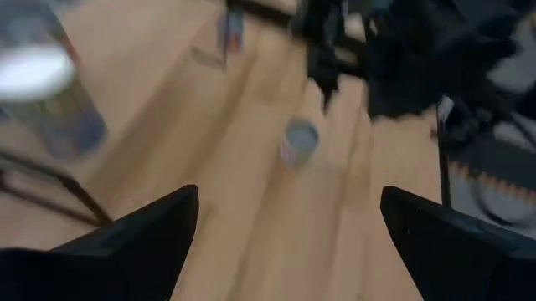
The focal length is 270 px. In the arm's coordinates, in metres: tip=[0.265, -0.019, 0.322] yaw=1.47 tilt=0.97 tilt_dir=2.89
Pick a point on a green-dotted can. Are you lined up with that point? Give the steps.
Green-dotted can: at (299, 140)
Where the gripper would land if it went straight down: (227, 299)
Offset right in the image ≈ 0.100 m
Offset up in the image ≈ 0.247 m
Image right, in the arm's axes = (cos(yaw), sin(yaw)) = (cos(1.47), sin(1.47)) = (0.101, 0.995)
Image up, in the arm's axes = (-sin(yaw), cos(yaw)) = (-0.995, 0.101)
Move = offset right × image right + offset up × image up = 0.100 × (0.101, 0.995) + 0.247 × (-0.995, 0.101) = (-0.236, 0.124) m
New position = tip + move = (0.265, -0.019) + (-0.236, 0.124) = (0.029, 0.105) m
Distance to move = √((-0.236)² + 0.124²) = 0.267 m
Lined up (within 0.02 m)? 0.267 ≥ 0.02, so no
